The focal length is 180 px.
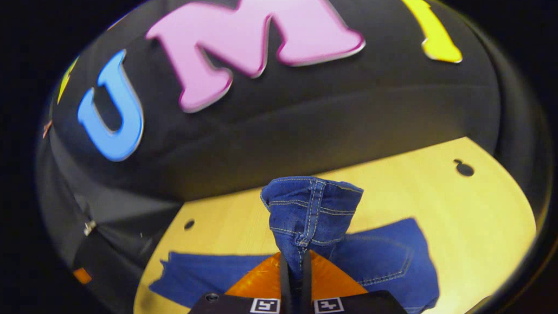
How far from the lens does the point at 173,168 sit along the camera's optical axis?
494 mm

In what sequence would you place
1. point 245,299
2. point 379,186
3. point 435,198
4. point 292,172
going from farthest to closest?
point 292,172 → point 379,186 → point 435,198 → point 245,299

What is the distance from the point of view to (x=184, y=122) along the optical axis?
39.5 cm

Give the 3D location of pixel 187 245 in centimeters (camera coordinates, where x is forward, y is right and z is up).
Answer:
(44.4, -30.8, -31.7)

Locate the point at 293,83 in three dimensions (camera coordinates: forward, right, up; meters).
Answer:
(0.333, 0.028, 0.174)

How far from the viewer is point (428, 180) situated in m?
0.312

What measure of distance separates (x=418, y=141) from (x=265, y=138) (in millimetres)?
451

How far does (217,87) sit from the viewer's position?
340mm

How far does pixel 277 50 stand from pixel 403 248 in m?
0.471

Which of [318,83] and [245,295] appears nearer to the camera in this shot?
[245,295]

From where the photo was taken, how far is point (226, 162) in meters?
0.482

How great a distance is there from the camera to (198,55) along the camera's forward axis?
0.948 feet

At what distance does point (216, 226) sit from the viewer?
483 millimetres

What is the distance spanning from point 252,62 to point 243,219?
46.1 cm

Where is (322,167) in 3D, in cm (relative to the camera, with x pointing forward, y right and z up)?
(48.8, 12.6, -3.3)

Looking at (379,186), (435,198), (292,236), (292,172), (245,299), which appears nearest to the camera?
(245,299)

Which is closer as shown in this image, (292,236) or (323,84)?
(292,236)

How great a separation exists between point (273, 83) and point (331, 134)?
19.7 centimetres

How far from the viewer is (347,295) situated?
55mm

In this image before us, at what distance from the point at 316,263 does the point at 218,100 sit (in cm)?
38.8

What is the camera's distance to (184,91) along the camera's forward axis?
0.342 meters

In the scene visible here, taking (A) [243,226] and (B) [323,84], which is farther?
(A) [243,226]

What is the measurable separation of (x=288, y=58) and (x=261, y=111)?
149 mm
